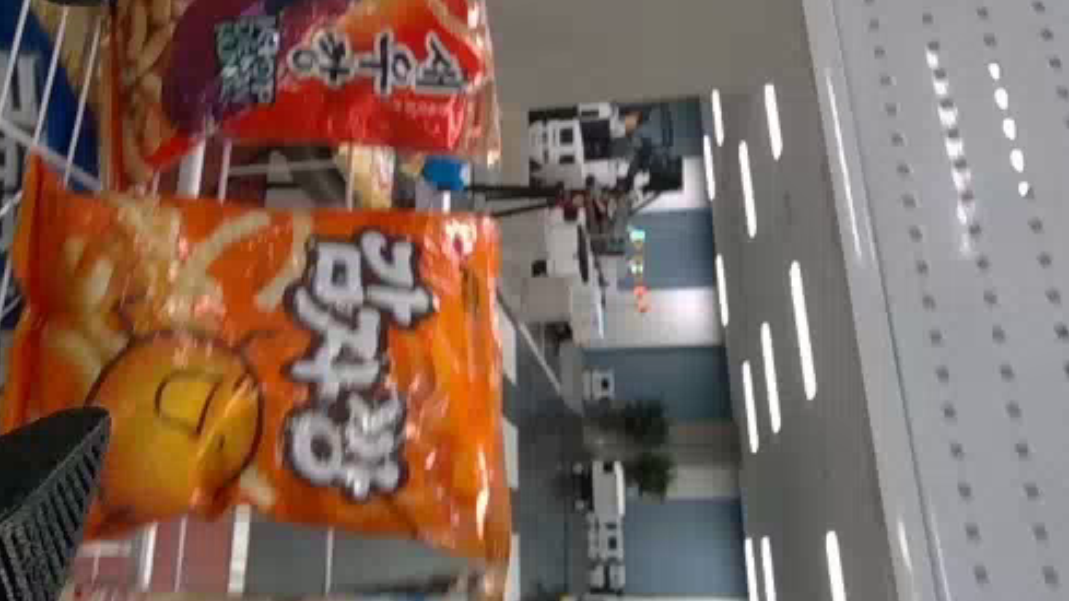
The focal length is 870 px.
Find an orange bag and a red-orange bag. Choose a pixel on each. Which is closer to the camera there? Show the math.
Orange bag: at (280, 372), depth ≈ 34.9 cm
Red-orange bag: at (302, 12), depth ≈ 40.8 cm
Comparison: 34.9 < 40.8
Closer to the camera: orange bag
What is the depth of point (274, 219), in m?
0.384
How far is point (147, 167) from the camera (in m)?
0.408
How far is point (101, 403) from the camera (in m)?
0.319
